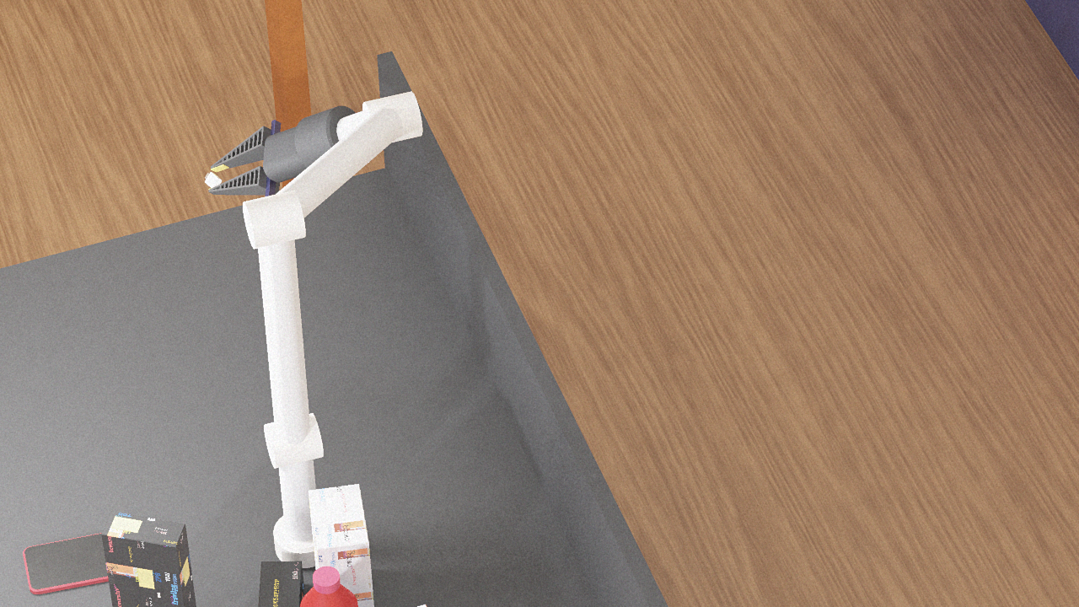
Q: delta depth the surface at (348, 78) vs the surface at (321, 209)?
(A) 0.16 meters (B) 1.06 meters (C) 0.29 meters (D) 0.56 meters
A: (B) 1.06 meters
Q: Tell me the distance between the camera and the surface at (85, 284).
(A) 2.36 meters (B) 11.01 meters (C) 5.09 meters (D) 23.79 meters
A: (C) 5.09 meters
Q: Estimate how far from the lens the surface at (297, 198) is.
(A) 27.46 meters (B) 4.36 meters (C) 8.05 meters (D) 14.87 meters
A: (B) 4.36 meters
Q: What distance separates the box located at (342, 538) from the camera?
(A) 3.06 meters (B) 4.59 meters (C) 2.04 meters
A: (B) 4.59 meters
